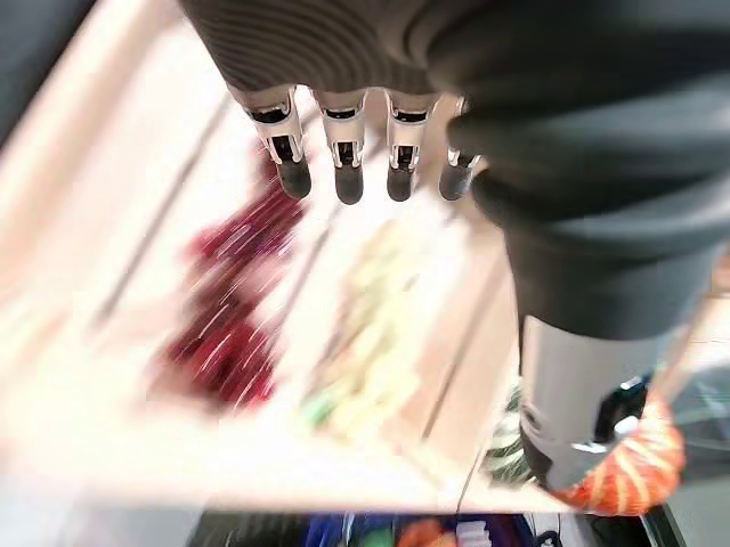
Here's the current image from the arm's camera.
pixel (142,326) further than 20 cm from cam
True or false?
true
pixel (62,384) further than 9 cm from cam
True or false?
true
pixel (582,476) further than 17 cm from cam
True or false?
false
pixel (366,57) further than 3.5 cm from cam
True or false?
true
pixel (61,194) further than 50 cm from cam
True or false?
false
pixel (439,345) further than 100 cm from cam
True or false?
false
